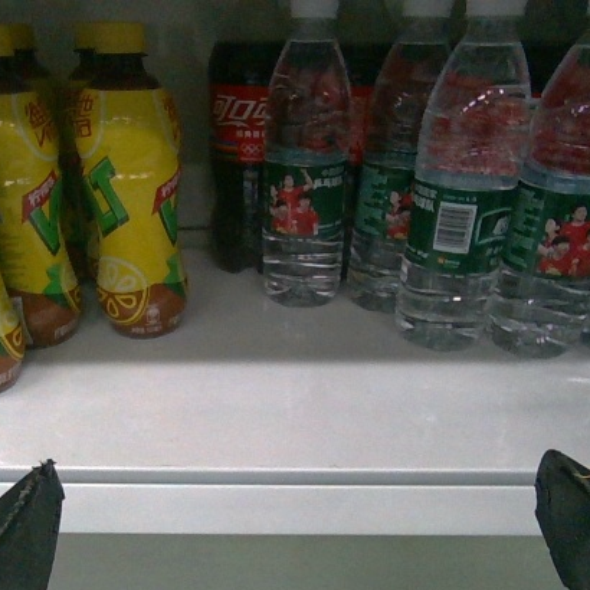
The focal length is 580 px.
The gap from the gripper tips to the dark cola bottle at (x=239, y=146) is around 415 mm.
